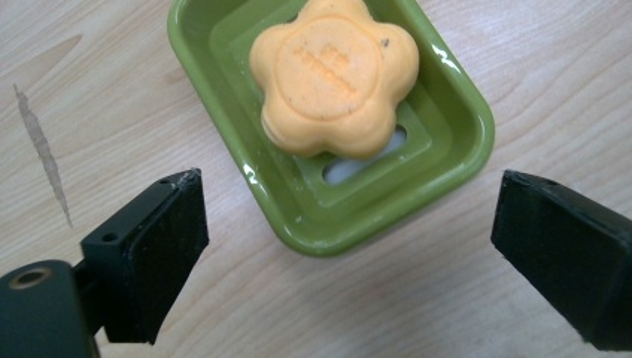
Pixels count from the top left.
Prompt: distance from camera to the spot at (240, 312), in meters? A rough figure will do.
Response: Looks like 0.17 m.

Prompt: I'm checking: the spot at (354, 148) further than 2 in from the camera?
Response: Yes

